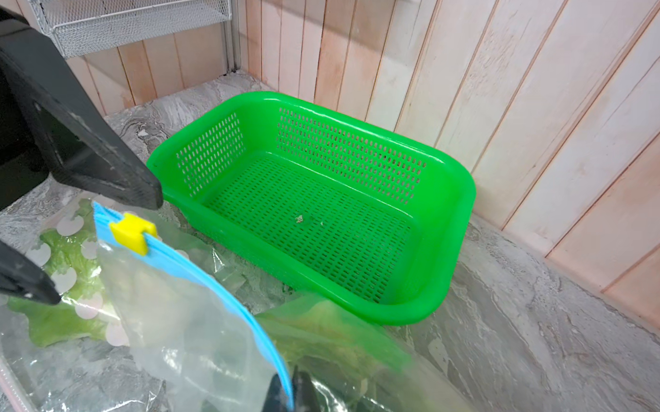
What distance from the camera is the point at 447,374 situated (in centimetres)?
35.9

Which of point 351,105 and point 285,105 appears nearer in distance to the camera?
point 285,105

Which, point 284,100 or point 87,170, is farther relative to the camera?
point 284,100

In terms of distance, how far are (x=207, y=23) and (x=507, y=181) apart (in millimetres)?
622

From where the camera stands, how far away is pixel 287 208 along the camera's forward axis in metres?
0.495

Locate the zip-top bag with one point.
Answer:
(191, 323)

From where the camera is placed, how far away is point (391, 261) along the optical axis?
0.446 m

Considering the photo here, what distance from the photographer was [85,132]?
120mm

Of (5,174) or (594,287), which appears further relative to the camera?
(594,287)

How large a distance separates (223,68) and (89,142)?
767mm

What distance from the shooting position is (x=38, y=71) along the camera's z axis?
4.38 inches

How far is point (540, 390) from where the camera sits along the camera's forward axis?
1.183 feet

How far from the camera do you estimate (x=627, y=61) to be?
37.8cm

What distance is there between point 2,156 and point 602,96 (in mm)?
532

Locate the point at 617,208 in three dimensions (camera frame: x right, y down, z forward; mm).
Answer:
(346, 3, 436)

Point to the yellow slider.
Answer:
[133, 228]

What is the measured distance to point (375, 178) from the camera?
51.2 centimetres

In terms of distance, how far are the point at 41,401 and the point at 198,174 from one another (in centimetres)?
29.7

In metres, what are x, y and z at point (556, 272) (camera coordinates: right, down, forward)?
(0.299, 0.083, 0.469)
